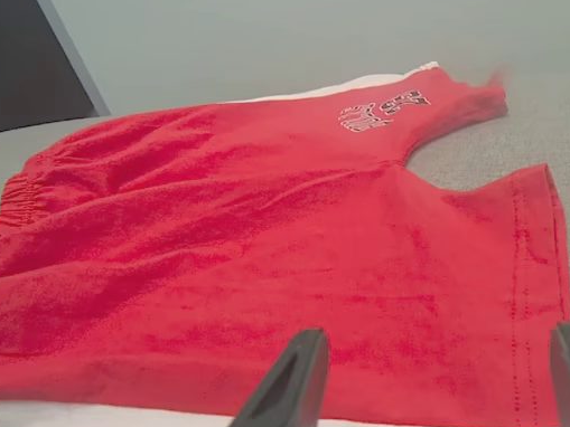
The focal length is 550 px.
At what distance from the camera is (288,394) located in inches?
3.46

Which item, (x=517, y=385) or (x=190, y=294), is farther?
(x=190, y=294)

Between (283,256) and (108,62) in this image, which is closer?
(283,256)

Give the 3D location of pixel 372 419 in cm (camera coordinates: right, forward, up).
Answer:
(2.6, 16.7, -6.5)

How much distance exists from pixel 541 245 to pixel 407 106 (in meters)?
0.188

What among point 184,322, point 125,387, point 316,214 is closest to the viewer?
point 125,387

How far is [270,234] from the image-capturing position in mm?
283

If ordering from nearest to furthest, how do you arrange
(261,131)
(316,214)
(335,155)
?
(316,214)
(335,155)
(261,131)

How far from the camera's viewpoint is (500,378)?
0.158m

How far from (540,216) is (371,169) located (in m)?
0.100

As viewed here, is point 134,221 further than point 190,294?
Yes

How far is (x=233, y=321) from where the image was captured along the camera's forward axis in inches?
9.24

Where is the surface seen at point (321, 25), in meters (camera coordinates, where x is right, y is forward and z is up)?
(0.052, 0.784, 0.247)

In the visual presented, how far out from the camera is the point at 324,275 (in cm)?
24.0

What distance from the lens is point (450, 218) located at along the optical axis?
0.777 ft

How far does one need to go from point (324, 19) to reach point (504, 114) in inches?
19.00

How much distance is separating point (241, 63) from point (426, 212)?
0.668m

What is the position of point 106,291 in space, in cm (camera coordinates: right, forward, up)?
(-7.7, 27.1, -3.6)

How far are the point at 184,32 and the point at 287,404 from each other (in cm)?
85.4

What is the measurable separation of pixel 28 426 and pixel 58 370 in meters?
0.025

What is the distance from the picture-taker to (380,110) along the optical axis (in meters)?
0.396

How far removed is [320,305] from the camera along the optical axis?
0.222 metres

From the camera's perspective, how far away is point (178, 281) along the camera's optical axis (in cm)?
27.4
